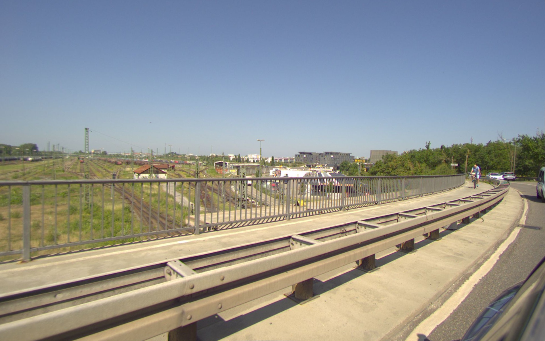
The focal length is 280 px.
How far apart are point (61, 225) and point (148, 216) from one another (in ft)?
41.9

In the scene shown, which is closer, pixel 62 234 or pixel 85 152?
pixel 62 234

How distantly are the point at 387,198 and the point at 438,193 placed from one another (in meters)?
6.21

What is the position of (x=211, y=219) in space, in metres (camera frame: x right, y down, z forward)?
(-9.54, 8.29, 46.73)

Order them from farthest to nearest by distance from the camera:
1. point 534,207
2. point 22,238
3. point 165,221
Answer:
point 165,221 → point 22,238 → point 534,207

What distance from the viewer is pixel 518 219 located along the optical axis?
28.1 feet

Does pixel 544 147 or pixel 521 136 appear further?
pixel 521 136

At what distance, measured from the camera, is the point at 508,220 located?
802 cm

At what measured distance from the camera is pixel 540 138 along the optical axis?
46.3 m

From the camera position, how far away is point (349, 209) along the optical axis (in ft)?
27.8

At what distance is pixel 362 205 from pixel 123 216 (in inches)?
1720

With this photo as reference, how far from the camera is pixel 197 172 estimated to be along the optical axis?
43.0 m

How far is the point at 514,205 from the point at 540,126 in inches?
2011

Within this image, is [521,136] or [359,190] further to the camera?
[521,136]

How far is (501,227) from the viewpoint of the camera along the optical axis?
7.10 m

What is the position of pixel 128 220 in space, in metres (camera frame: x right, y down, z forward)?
(-20.35, 7.37, 40.86)

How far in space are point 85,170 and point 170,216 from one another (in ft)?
55.4

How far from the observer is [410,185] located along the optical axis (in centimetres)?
1201

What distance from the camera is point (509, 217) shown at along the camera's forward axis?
336 inches

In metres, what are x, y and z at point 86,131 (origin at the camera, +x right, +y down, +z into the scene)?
(-31.65, -6.03, 48.78)

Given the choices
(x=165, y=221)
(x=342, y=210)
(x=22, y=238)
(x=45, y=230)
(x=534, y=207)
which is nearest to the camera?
(x=342, y=210)

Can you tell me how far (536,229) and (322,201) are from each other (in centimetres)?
575

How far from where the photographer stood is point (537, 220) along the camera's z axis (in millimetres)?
8648
